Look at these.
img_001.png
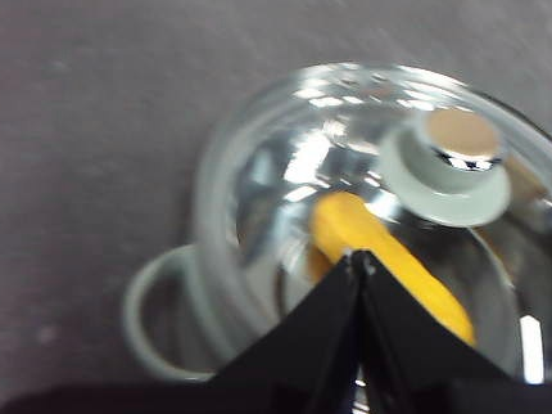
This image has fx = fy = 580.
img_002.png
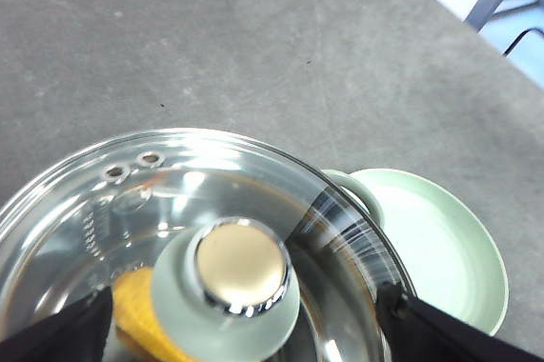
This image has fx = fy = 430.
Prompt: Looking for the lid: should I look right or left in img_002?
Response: left

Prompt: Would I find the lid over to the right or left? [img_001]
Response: right

